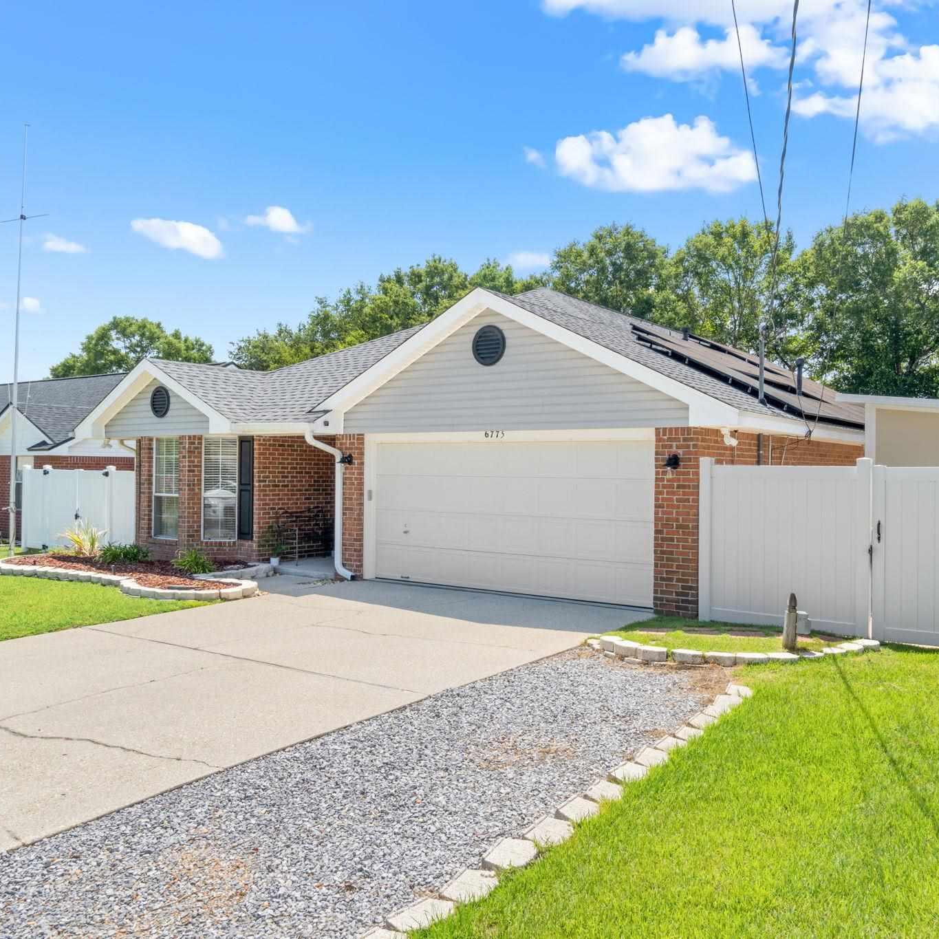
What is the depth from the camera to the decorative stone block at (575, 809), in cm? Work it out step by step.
Edge pixels: (561, 817), (597, 802)
Physical size parallel to the image plane ≈ 20.5 cm
Size in the image = √((597 - 561)² + (817 - 802)²) = 39 px
Focal length ≈ 790 px
Distance = focal length · physical size / size in the image = 790 · 20.5 / 39 = 415.3 cm
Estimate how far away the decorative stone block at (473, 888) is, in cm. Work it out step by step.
Edge pixels: (441, 896), (496, 875)
Physical size parallel to the image plane ≈ 25.3 cm
Size in the image = √((496 - 441)² + (896 - 875)²) = 59 px
Distance = focal length · physical size / size in the image = 790 · 25.3 / 59 = 338.8 cm
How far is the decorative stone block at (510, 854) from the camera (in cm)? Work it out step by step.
Edge pixels: (482, 860), (537, 849)
Physical size parallel to the image plane ≈ 26.0 cm
Size in the image = √((537 - 482)² + (860 - 849)²) = 56 px
Distance = focal length · physical size / size in the image = 790 · 26.0 / 56 = 366.8 cm
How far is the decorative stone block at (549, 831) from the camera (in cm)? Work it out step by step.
Edge pixels: (533, 841), (567, 821)
Physical size parallel to the image plane ≈ 19.6 cm
Size in the image = √((567 - 533)² + (841 - 821)²) = 39 px
Distance = focal length · physical size / size in the image = 790 · 19.6 / 39 = 397.0 cm
